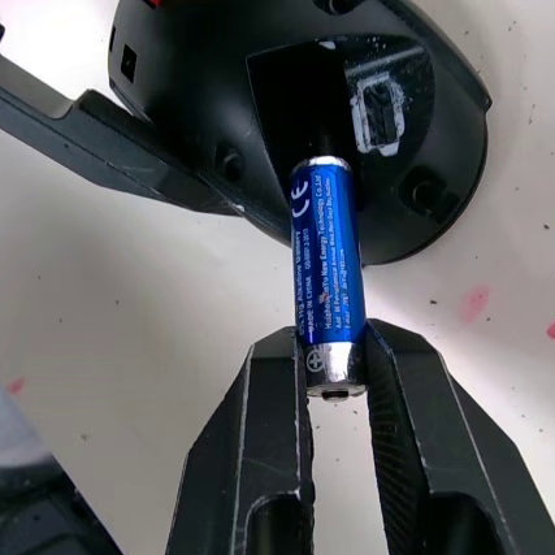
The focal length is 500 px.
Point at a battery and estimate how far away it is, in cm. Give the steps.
Pixel: (330, 319)
Endpoints: (322, 156), (335, 399)
Apparent size = sqrt((335 - 322)^2 + (399 - 156)^2) = 243 px
Actual size: about 5.1 cm
Distance from the camera = focal length * actual size / apparent size = 500 * 5.1 / 243 = 10.5 cm
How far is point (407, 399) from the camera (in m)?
0.07
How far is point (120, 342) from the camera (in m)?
0.16
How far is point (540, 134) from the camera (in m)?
0.11
